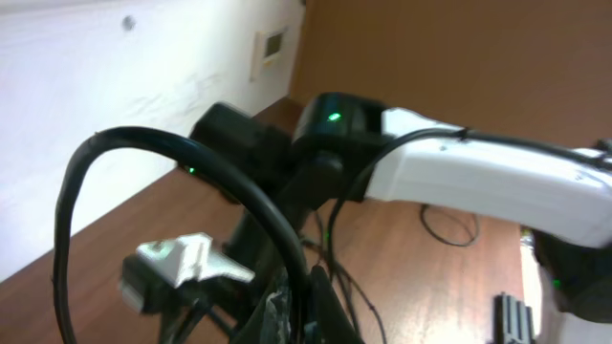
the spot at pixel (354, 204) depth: 76cm
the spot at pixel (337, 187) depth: 22cm
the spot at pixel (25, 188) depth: 43cm
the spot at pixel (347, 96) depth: 26cm
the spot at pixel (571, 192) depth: 21cm
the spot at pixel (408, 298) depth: 60cm
